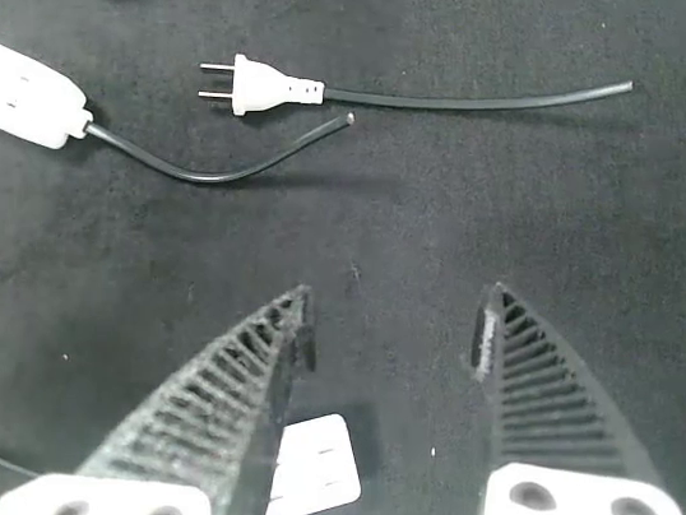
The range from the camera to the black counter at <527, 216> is 0.25 m.
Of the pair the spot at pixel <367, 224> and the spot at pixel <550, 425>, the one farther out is the spot at pixel <367, 224>.
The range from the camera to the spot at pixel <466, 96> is 0.25 m.
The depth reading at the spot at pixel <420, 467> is 0.24 m.
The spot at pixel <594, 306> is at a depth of 0.24 m.
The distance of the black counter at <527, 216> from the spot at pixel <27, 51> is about 0.23 m.
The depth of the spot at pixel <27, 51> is 0.25 m.
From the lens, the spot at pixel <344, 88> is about 0.25 m away.
